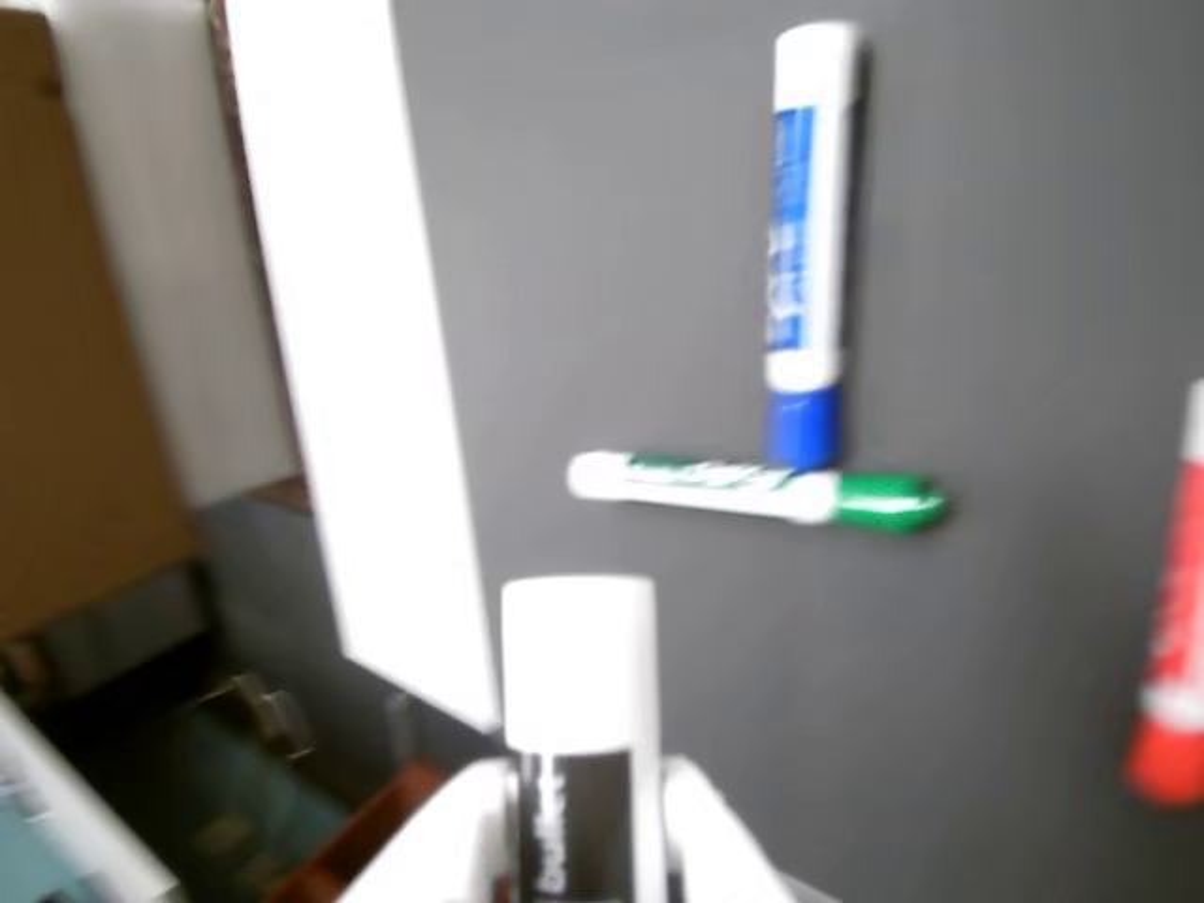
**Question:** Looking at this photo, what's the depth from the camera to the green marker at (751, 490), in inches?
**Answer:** Maybe 8.9 inches.

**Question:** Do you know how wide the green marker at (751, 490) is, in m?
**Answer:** 0.019 meters wide.

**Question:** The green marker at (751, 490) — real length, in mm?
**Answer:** I make the green marker at (751, 490) about 152 millimeters.

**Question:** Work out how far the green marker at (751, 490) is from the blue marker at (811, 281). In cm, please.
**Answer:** Best guess: 7.2 centimeters.

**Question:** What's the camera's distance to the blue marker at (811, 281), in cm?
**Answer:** Roughly 19.6 centimeters.

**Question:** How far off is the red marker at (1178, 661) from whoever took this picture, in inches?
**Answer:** Maybe 6.1 inches.

